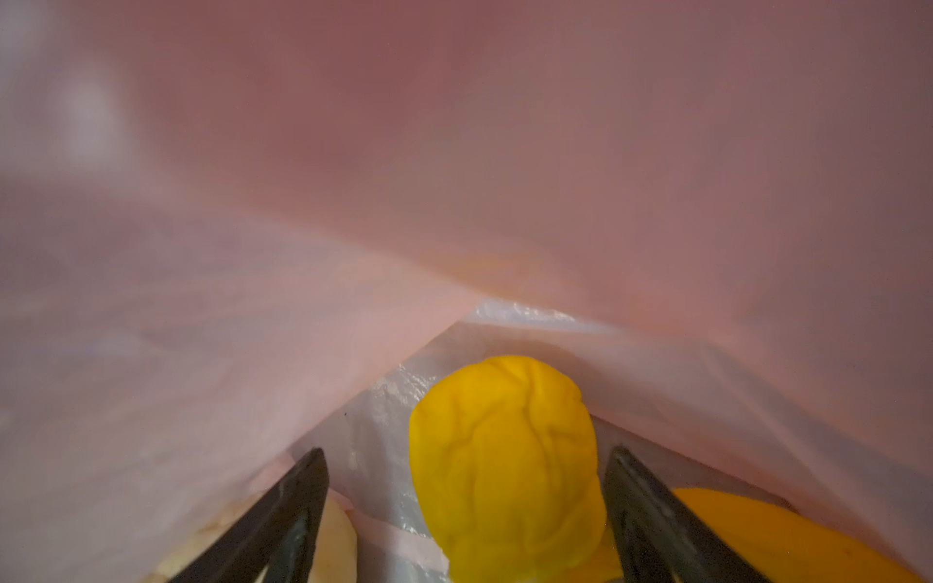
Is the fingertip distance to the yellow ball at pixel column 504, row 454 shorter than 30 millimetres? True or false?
True
